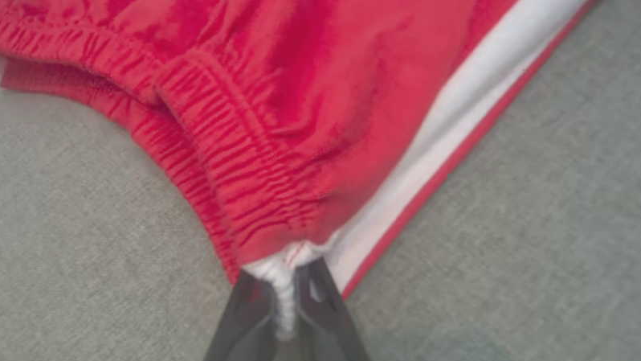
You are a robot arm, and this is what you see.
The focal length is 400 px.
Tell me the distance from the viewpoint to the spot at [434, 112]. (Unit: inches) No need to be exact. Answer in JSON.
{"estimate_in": 5}

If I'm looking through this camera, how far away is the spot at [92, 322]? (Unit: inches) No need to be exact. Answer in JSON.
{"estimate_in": 4}

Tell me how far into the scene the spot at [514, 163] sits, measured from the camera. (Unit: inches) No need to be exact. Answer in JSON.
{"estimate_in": 5}

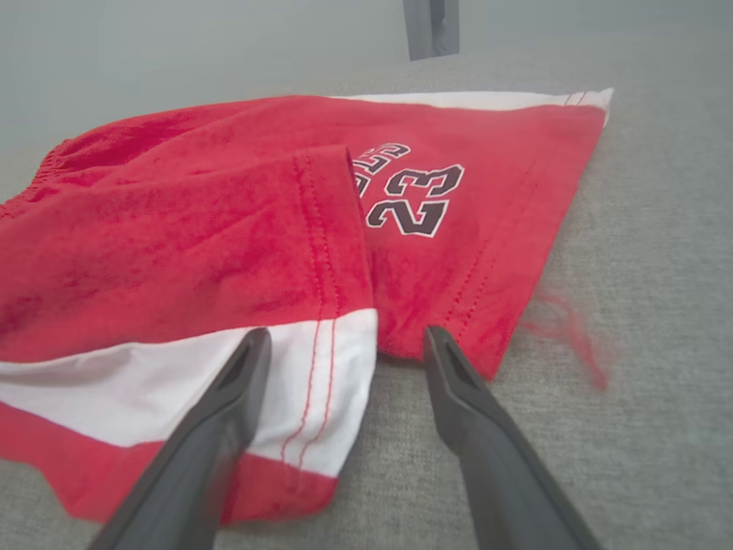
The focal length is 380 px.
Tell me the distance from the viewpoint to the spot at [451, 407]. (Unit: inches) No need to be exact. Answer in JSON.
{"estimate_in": 3}

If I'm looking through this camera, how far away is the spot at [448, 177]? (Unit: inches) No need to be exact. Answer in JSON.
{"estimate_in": 6}

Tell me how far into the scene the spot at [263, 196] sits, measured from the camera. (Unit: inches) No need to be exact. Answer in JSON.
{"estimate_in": 5}

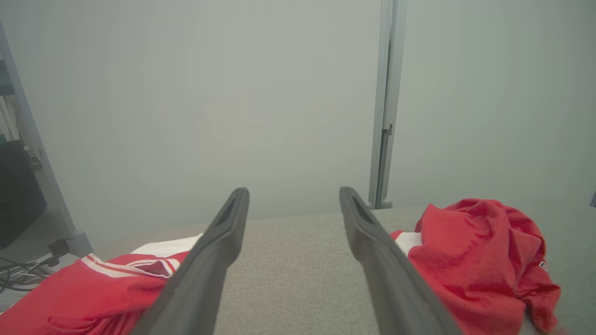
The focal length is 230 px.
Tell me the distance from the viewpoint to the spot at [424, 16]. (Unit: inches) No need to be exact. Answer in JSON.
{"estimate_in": 24}

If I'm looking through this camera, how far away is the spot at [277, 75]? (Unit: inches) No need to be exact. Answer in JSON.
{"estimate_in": 25}

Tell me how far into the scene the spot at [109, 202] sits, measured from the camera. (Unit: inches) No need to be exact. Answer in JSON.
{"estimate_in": 27}

